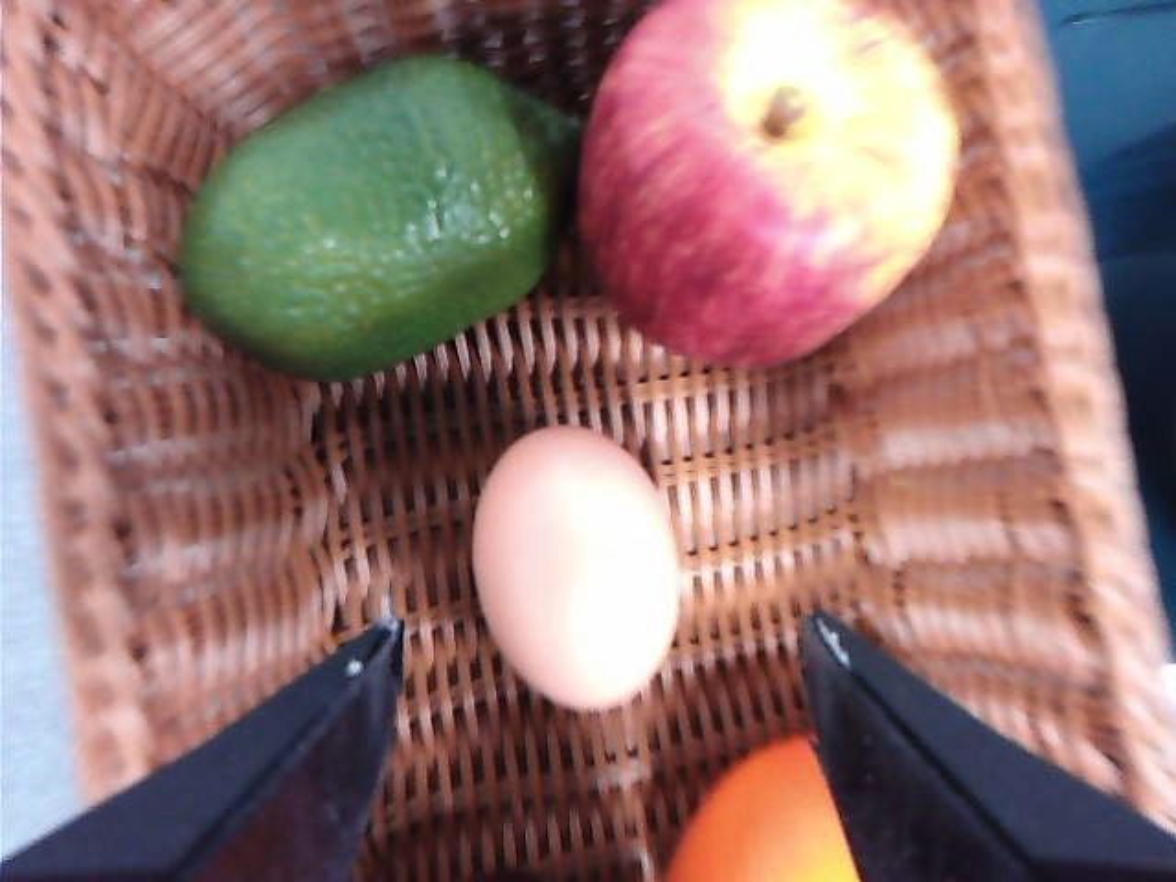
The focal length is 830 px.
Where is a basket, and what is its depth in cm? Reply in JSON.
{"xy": [925, 482], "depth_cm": 19.3}
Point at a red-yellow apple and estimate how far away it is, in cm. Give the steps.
Pixel: (774, 138)
Opposite edges: (581, 182), (952, 182)
Apparent size = 952 − 581 = 371 px
Physical size ≈ 6.8 cm
Distance from the camera = focal length × physical size ÷ apparent size = 830 × 6.8 ÷ 371 = 15.2 cm
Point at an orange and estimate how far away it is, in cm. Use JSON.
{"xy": [765, 825], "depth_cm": 16.0}
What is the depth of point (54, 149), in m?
0.149
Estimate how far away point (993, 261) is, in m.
0.171
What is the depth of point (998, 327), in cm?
17.1
